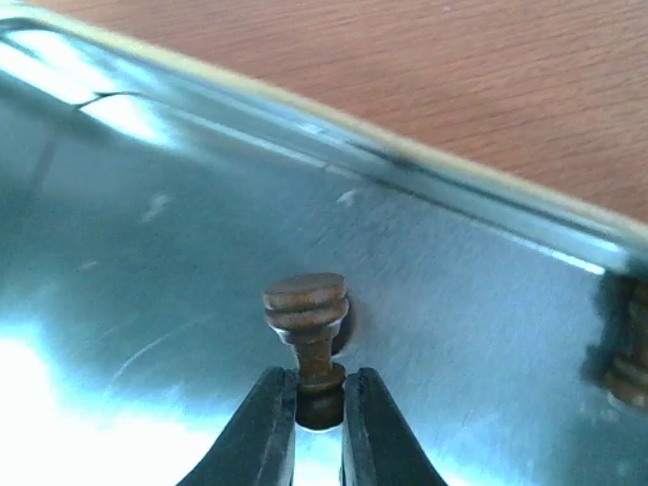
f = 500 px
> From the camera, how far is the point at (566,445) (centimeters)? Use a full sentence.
The point at (566,445) lies at roughly 12.6 centimeters from the camera.
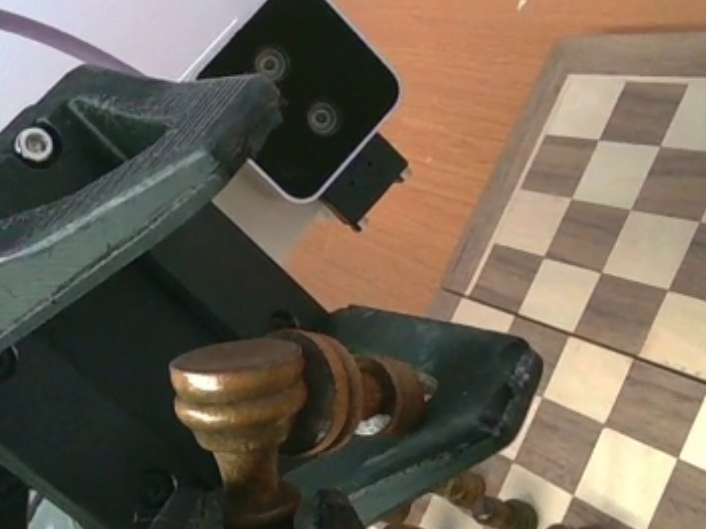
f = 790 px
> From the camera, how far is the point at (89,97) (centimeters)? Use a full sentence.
The point at (89,97) lies at roughly 14.1 centimeters from the camera.
